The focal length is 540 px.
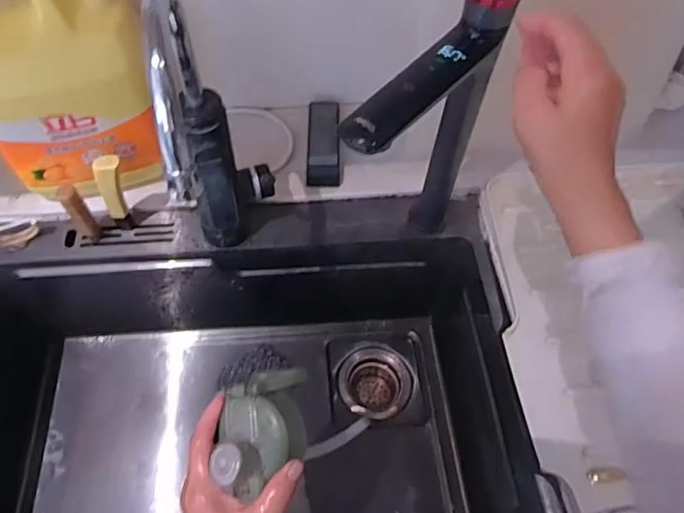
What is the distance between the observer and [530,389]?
0.579 meters

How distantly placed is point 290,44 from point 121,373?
0.546m

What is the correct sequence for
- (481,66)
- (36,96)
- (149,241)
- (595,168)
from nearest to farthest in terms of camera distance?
(595,168) < (481,66) < (36,96) < (149,241)

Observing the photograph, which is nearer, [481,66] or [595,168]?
[595,168]

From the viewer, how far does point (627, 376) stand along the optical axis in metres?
0.340

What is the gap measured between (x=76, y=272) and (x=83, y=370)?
19.9cm

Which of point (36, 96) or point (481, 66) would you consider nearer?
point (481, 66)

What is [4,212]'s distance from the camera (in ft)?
2.191

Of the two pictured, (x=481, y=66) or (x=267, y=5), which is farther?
(x=267, y=5)

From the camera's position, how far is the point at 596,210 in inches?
13.55

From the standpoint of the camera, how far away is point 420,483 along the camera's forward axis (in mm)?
727

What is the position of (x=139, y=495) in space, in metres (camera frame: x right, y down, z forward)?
(-0.276, 0.324, 0.703)

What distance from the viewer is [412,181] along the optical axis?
72.6cm

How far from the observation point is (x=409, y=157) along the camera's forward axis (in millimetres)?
732

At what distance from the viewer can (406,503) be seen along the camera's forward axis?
2.350ft

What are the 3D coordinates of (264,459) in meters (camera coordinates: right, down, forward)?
(-0.057, 0.147, 0.385)

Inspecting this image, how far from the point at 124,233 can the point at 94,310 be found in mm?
211

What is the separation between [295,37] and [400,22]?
0.144 meters

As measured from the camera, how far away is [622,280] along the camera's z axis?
33.6cm

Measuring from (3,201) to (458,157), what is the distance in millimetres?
587

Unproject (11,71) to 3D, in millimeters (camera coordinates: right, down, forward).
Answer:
(-354, -199, 542)

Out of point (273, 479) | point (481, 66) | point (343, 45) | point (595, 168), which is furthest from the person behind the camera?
point (343, 45)

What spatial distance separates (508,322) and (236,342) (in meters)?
0.383
